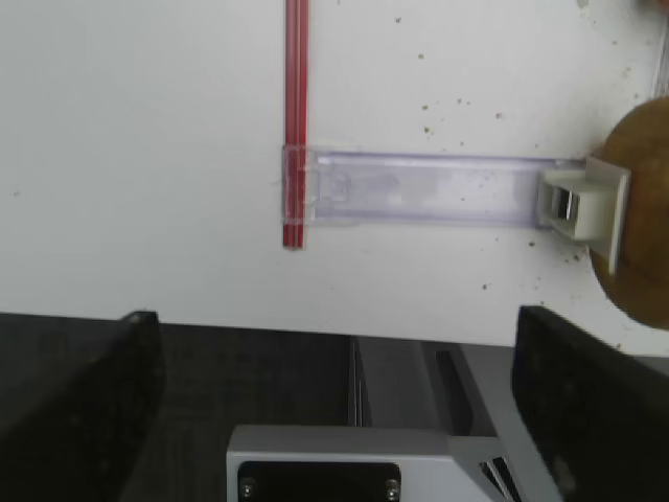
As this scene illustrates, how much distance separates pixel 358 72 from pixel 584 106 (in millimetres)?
105

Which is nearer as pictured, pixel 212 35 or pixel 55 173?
pixel 212 35

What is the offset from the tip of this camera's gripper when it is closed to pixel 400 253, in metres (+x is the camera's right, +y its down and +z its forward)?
(0.032, -0.014, 0.139)

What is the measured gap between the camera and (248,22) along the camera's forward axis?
23.4cm

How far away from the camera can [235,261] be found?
0.27m

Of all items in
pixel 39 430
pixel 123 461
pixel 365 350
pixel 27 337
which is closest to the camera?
pixel 39 430

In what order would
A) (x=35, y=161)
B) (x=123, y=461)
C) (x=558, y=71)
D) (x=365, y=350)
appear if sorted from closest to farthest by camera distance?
(x=123, y=461), (x=558, y=71), (x=35, y=161), (x=365, y=350)

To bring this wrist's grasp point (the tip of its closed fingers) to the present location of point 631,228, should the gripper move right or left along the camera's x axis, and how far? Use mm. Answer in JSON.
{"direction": "right", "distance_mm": 112}

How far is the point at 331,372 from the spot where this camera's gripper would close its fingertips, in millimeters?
1038

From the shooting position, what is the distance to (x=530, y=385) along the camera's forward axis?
0.11m

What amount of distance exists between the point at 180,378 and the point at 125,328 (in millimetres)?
1136

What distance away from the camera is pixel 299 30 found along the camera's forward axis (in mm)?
234

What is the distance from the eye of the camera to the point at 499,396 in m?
0.53

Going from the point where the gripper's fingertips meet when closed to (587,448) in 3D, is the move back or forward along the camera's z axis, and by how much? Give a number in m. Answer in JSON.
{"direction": "back", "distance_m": 0.030}

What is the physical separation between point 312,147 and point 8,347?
3.987 feet

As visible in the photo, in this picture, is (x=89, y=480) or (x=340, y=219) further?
(x=340, y=219)

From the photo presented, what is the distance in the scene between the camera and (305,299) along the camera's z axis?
269mm

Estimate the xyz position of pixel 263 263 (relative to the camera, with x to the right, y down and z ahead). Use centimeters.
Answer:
(-3.7, 1.9, 26.5)

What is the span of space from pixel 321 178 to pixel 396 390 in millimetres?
525

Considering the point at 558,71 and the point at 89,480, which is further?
the point at 558,71

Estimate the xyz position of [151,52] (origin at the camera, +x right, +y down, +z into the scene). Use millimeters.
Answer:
(-86, -81, 240)

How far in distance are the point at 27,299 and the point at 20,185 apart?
62 mm

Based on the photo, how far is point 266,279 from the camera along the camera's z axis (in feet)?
0.88

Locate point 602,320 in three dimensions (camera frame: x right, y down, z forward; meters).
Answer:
(0.136, 0.048, 0.264)

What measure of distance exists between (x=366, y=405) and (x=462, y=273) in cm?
54.9

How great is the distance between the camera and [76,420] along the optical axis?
0.09 metres

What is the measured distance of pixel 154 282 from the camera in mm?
271
